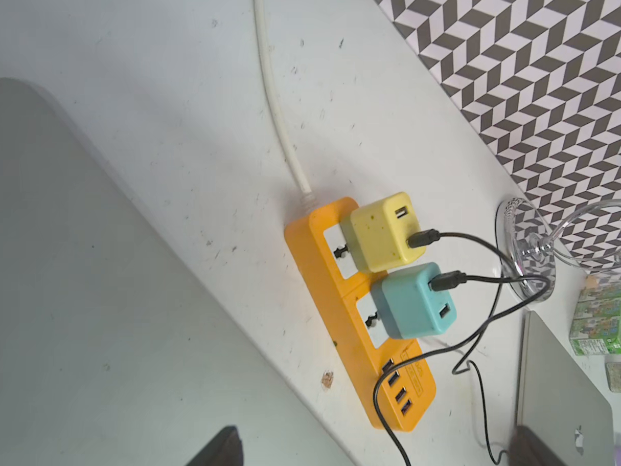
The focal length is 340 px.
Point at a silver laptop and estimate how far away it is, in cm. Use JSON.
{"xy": [563, 407], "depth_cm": 45.5}
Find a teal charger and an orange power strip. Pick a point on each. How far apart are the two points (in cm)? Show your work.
Teal charger: at (417, 311), depth ≈ 22.4 cm
Orange power strip: at (369, 352), depth ≈ 23.5 cm
Gap across the image ≈ 4.2 cm
Depth gap = 23.5 - 22.4 = 1.1 cm
Distance = √(gap across the image² + depth gap²) = √(4.2² + 1.1²) = 4.3 cm
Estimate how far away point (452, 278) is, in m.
0.22
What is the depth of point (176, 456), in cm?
16.8
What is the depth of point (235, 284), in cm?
21.6
